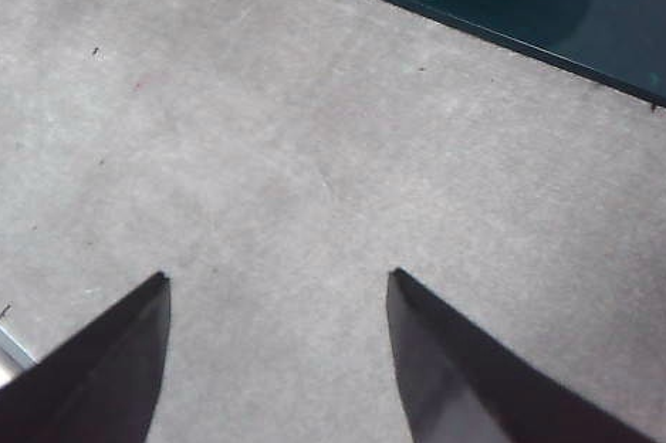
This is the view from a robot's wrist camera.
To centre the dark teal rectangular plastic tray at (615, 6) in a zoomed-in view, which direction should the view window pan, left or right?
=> right
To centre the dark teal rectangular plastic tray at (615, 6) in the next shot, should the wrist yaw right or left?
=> right
